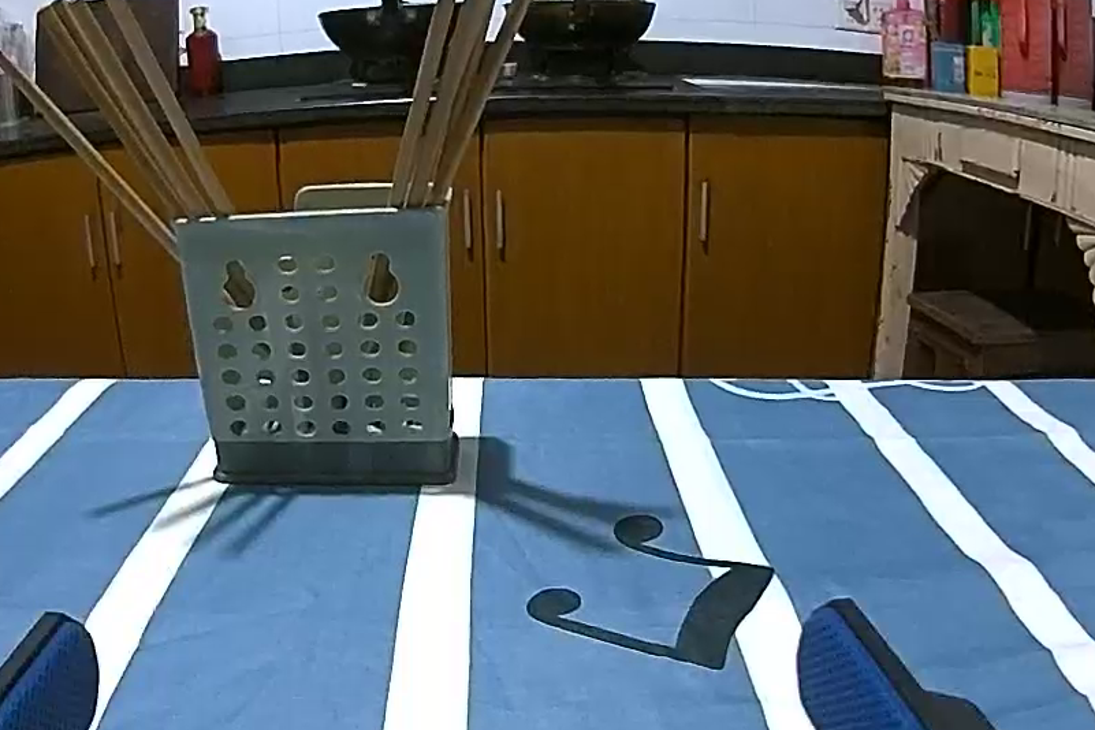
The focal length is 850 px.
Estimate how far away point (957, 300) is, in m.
1.283
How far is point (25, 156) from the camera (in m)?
1.554
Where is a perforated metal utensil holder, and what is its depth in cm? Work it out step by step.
Pixel: (326, 382)
Opposite edges: (194, 343), (448, 331)
Size in pixels = sqrt((448 - 194)**2 + (343 - 331)**2) = 254 px
Real size ~ 12.8 cm
Depth = focal length * real size / size in pixels = 850 * 12.8 / 254 = 42.8 cm
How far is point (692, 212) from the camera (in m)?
1.522
